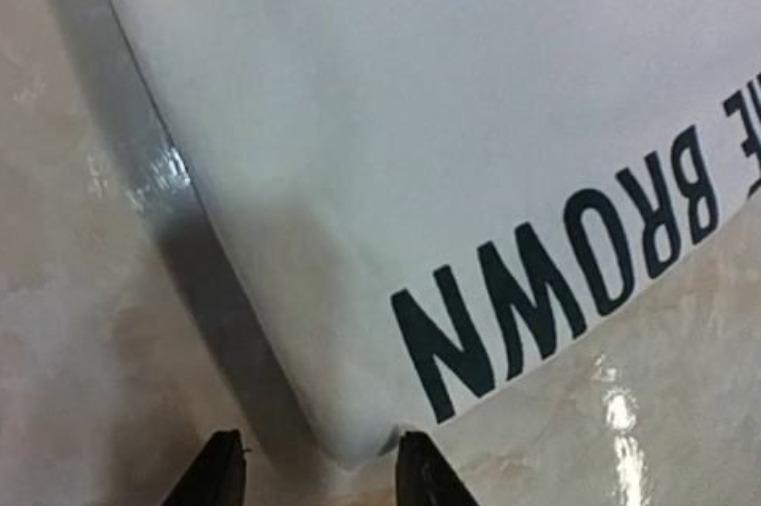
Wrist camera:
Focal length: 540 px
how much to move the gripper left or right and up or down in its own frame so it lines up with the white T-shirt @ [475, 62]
3.1cm right, 6.4cm up

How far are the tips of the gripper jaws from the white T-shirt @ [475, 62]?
8.4cm

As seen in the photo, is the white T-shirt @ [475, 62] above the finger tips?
yes

